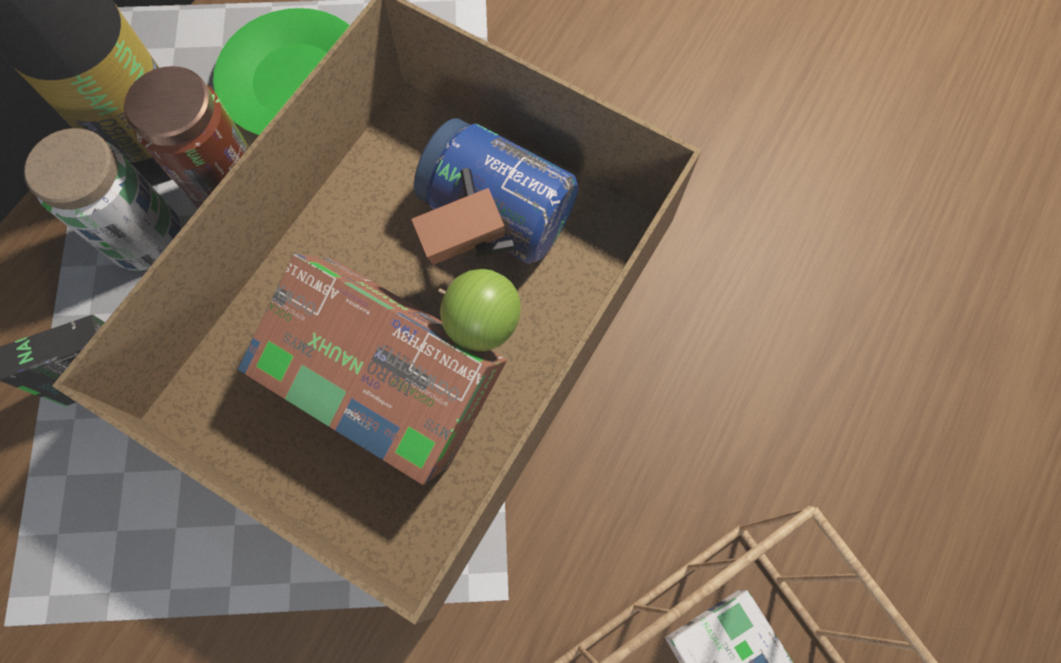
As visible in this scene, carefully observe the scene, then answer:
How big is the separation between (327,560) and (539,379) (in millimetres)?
237

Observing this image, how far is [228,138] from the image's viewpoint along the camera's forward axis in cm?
59.9

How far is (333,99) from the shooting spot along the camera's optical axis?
2.134 feet

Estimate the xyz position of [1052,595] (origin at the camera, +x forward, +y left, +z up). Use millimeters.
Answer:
(603, -413, -209)

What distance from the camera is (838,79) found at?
0.755 m

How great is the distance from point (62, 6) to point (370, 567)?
1.502ft

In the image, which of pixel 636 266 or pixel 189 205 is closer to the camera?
pixel 636 266

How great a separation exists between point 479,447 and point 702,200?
12.13 inches

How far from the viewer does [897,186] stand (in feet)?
2.354

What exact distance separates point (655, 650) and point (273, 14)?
26.79 inches

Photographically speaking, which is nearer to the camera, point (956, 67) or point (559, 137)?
point (559, 137)

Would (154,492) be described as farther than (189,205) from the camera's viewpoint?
No

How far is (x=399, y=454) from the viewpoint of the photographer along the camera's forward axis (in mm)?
566

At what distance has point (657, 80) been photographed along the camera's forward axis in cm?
75.2

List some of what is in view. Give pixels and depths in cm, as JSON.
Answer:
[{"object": "block", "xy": [459, 226], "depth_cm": 56.7}]

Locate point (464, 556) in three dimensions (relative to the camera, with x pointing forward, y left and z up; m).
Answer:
(0.548, 0.047, -0.162)

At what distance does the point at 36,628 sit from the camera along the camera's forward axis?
1.929 feet

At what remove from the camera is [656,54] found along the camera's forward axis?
2.502ft
